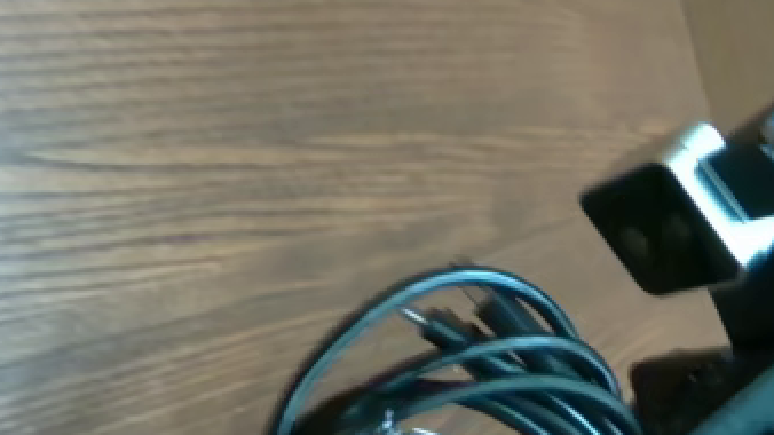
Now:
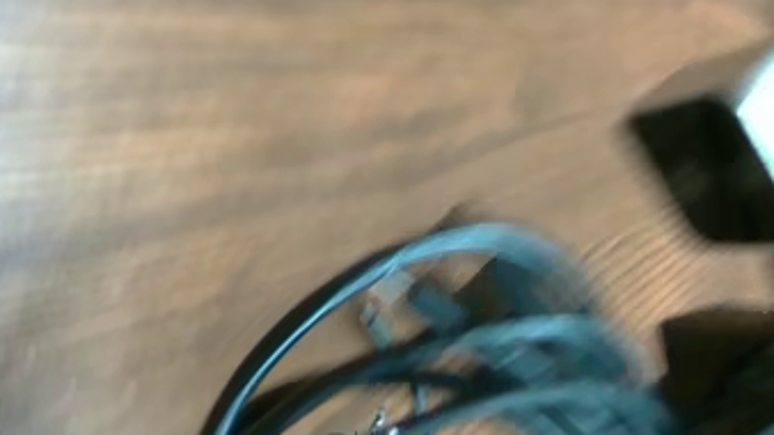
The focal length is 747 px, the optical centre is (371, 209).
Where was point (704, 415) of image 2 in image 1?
[666, 413]
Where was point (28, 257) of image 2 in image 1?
[81, 355]
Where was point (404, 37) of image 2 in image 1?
[392, 160]
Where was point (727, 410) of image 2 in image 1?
[690, 414]
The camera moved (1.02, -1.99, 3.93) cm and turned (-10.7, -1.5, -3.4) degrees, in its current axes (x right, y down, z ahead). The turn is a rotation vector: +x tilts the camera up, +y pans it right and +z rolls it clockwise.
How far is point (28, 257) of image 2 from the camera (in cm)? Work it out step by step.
Match in image 1: (81, 355)
Lens distortion: small
Without the rotation = (81, 355) rotated by (10.7, 1.5, 3.4) degrees = (104, 197)
Disparity in x = 104 - 28 = 76 px
Pixels from centre = 104 - 371 = -267 px
Depth = (focal length · move right - pixels from centre · move ahead) / disparity = (747 · 1.02 - (-267) · 3.93) / 76 = (761.94 - (-1049.31)) / 76 = 1811.25 / 76 = 23.8 cm
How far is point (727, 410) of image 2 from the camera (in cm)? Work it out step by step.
Match in image 1: (690, 414)
Lens distortion: small
Without the rotation = (690, 414) rotated by (10.7, 1.5, 3.4) degrees = (693, 290)
Disparity in y = 290 - 410 = -120 px
Pixels from centre = 290 - 209 = 81 px
Depth = (focal length · move down - pixels from centre · move ahead) / disparity = (747 · (-1.99) - 81 · 3.93) / (-120) = (-1486.53 - 318.33) / (-120) = -1804.86 / (-120) = 15.0 cm
